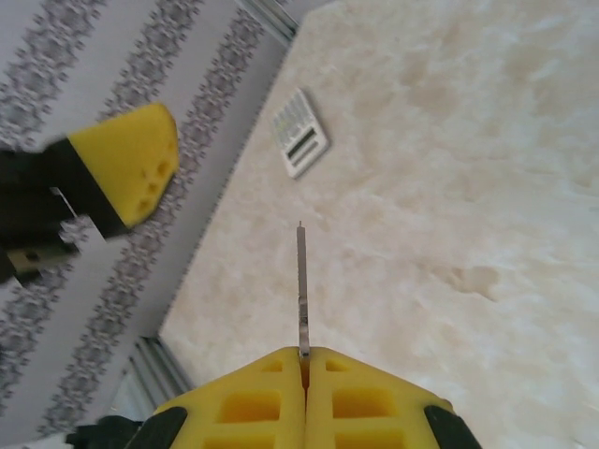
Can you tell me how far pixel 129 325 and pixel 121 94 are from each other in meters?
0.443

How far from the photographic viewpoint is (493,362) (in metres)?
0.277

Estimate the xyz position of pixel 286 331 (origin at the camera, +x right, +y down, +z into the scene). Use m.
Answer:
(-0.016, 0.126, 0.449)

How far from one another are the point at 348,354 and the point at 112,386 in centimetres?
58.9

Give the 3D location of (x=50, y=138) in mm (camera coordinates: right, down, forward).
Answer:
(-415, -149, 605)

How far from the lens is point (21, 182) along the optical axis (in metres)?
0.178

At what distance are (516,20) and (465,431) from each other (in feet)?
1.473

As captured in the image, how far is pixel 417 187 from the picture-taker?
388 mm

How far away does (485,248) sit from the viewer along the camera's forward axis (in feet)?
1.030

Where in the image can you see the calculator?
(299, 138)

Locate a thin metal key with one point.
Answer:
[300, 281]

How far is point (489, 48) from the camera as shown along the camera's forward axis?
387mm

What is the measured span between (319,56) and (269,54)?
8.48 inches

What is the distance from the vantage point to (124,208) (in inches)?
7.62

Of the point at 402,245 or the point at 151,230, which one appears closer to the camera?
the point at 402,245

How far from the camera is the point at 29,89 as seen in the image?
0.578 m

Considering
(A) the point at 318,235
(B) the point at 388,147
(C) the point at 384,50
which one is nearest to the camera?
(B) the point at 388,147

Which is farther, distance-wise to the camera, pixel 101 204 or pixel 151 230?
pixel 151 230

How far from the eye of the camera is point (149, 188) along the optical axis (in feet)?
0.628
